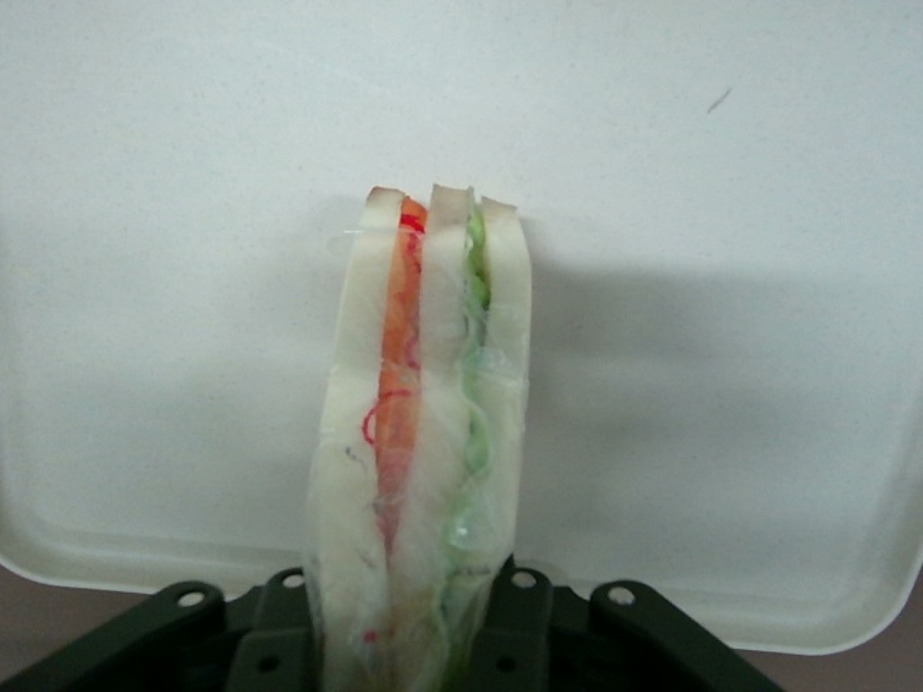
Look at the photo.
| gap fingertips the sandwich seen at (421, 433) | 0.056 m |
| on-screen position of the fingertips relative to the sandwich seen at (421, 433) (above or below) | below |
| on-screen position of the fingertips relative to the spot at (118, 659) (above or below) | above |
